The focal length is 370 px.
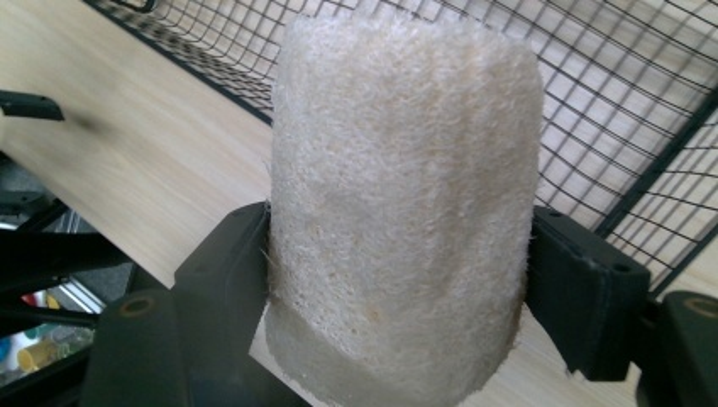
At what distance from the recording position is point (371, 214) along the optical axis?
0.069 m

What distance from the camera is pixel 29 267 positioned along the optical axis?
0.432 metres

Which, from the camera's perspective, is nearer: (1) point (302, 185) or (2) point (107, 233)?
(1) point (302, 185)

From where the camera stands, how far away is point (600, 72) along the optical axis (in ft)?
0.661

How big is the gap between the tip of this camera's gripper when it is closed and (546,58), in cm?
16.4

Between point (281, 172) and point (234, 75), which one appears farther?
point (234, 75)

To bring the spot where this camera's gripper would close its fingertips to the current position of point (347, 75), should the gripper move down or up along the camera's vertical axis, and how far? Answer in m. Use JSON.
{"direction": "up", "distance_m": 0.029}

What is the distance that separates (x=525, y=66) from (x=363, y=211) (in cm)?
4.0

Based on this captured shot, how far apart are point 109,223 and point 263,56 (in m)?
0.219

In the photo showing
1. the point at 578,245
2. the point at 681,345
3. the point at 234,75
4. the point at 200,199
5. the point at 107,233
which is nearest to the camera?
the point at 681,345

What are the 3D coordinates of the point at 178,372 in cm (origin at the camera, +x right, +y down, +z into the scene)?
(-2.4, 2.3, 4.9)

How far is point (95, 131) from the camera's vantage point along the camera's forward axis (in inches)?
13.24

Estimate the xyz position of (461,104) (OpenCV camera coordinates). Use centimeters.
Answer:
(1.8, -1.7, 6.4)

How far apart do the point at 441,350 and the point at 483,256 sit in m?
0.021

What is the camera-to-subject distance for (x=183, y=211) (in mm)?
311

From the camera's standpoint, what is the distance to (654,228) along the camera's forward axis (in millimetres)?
202

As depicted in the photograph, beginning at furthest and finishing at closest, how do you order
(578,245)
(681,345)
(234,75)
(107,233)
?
(107,233), (234,75), (578,245), (681,345)

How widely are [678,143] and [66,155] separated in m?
0.478

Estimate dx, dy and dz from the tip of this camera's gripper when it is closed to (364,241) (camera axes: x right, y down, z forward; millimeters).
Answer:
(-8, 1, -42)

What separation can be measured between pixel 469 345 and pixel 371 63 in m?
0.060

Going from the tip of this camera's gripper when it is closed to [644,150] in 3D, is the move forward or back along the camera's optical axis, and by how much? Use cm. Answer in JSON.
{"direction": "forward", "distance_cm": 8.6}

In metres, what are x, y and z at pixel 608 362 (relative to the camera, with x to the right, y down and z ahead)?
(0.047, 0.030, 0.069)

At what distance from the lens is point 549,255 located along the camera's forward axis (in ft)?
0.265

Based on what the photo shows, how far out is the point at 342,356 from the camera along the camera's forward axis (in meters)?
0.077

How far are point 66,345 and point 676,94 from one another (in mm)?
1698

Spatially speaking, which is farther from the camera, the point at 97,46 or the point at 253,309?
the point at 97,46

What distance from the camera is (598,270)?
0.067 meters
